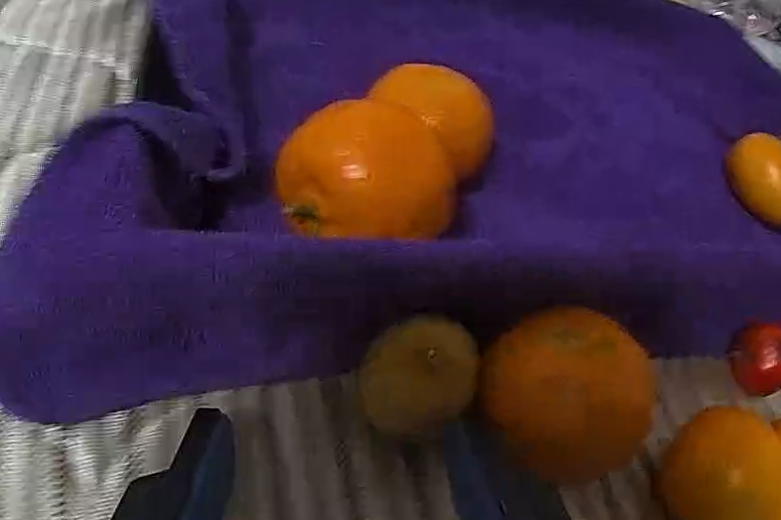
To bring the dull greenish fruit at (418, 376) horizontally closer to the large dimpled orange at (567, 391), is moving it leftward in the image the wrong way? Yes.
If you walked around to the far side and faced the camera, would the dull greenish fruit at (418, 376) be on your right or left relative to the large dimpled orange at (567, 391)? Right.
